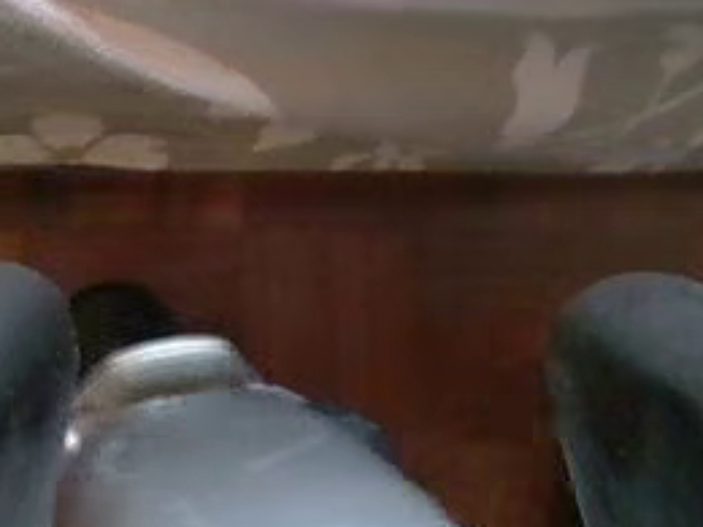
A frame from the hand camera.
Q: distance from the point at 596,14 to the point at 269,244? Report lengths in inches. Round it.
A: 16in
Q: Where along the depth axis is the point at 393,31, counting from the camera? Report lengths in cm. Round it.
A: 26cm
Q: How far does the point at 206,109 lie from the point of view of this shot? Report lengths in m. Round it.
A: 0.28m
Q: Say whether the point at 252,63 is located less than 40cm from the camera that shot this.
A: yes
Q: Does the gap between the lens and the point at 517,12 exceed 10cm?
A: yes
